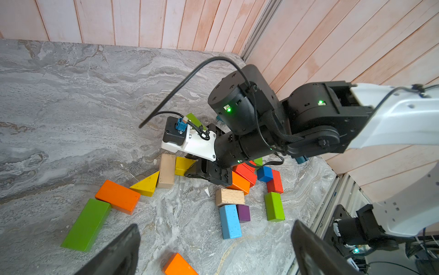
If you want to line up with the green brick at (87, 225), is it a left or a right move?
left
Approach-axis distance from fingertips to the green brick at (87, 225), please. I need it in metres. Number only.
0.08
